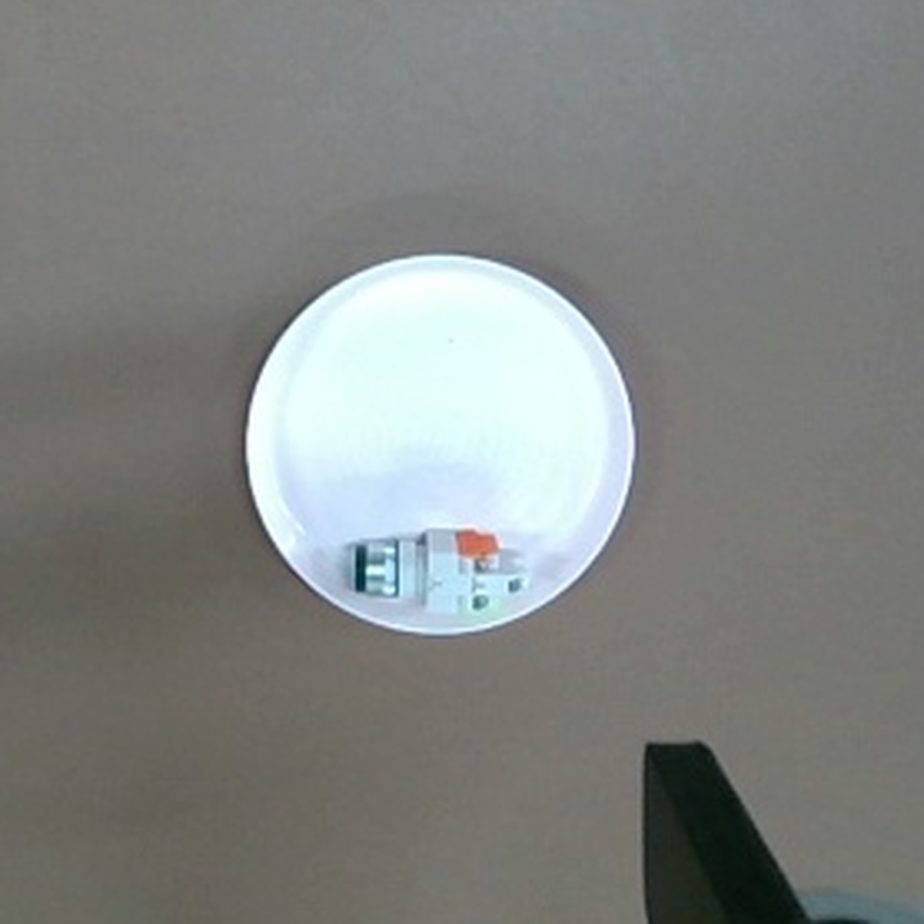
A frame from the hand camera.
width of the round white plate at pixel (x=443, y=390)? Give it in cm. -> I'd say 18.6 cm.
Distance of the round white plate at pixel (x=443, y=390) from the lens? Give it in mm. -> Estimated at 625 mm.
